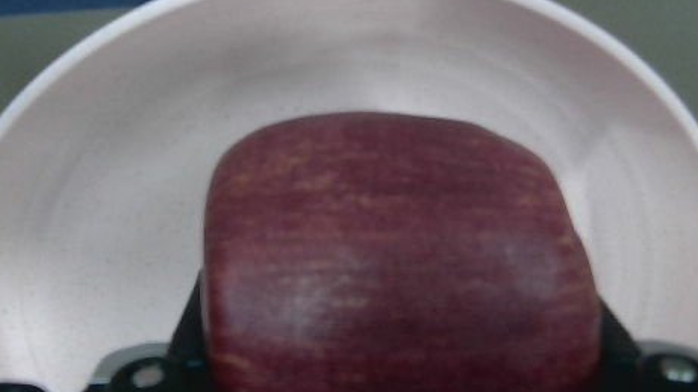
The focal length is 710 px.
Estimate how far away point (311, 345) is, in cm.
10.3
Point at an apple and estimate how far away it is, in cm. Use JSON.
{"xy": [403, 303], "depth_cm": 10.5}
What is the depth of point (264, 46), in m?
0.16
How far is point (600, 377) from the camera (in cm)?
11.6
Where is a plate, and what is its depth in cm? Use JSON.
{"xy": [65, 259], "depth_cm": 18.4}
